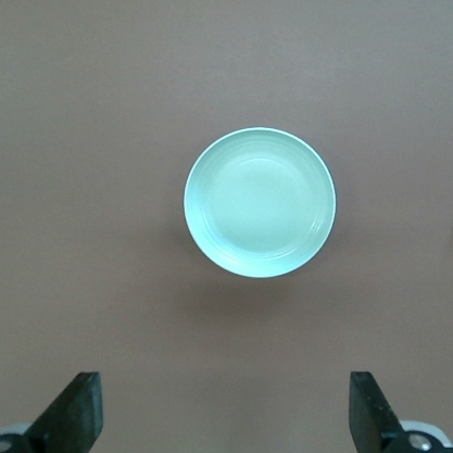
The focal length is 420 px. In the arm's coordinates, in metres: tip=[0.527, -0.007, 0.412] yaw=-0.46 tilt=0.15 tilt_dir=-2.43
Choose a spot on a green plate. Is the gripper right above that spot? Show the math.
Green plate: pixel (259, 203)
Where the gripper would land: (263, 199)
Offset right in the image ≈ -0.006 m
Offset up in the image ≈ -0.006 m
Image right, in the arm's axes = (cos(yaw), sin(yaw)) = (cos(-0.46), sin(-0.46)) = (0.896, -0.444)
Image up, in the arm's axes = (-sin(yaw), cos(yaw)) = (0.444, 0.896)
Move = offset right × image right + offset up × image up = -0.006 × (0.896, -0.444) + (-0.006) × (0.444, 0.896) = (-0.008, -0.003) m
New position = tip + move = (0.527, -0.007) + (-0.008, -0.003) = (0.519, -0.010) m
Distance to move = √((-0.008)² + (-0.003)²) = 0.009 m
Lined up (within 0.02 m)? 0.009 < 0.02, so yes
